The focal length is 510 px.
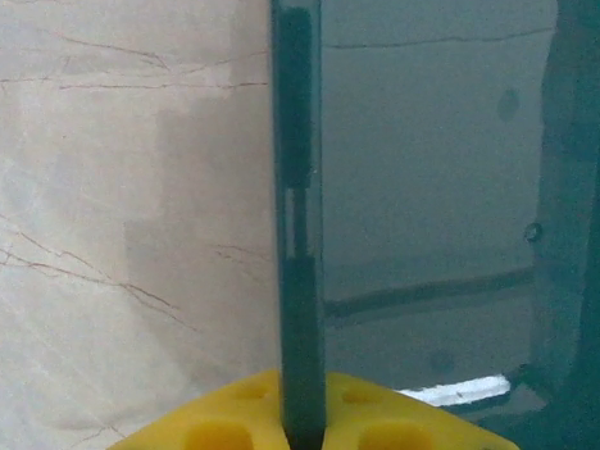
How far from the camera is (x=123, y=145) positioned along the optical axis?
0.132 meters

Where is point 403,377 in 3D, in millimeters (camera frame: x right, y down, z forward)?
(31, 45, 151)

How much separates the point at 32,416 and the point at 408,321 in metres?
0.109

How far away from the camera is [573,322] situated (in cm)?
16.0

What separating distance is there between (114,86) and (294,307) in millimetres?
88

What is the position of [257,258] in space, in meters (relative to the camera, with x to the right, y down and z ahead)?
(-0.012, 0.009, 0.143)

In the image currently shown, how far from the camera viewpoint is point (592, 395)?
6.57 inches

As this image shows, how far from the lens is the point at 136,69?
129 millimetres

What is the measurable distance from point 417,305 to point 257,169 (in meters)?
0.061

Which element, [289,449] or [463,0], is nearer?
[289,449]

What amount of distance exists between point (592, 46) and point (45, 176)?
15.6 cm

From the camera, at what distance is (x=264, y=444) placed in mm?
66

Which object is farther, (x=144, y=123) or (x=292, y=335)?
(x=144, y=123)

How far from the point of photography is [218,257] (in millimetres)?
141

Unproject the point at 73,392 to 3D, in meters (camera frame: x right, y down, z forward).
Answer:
(-0.063, 0.047, 0.141)

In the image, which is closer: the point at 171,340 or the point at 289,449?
the point at 289,449

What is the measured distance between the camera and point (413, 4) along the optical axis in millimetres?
129

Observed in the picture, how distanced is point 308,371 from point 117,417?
95mm

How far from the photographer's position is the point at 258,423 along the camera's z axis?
7.1 centimetres

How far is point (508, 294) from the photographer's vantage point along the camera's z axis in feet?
0.500

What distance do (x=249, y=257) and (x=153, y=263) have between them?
0.026 m
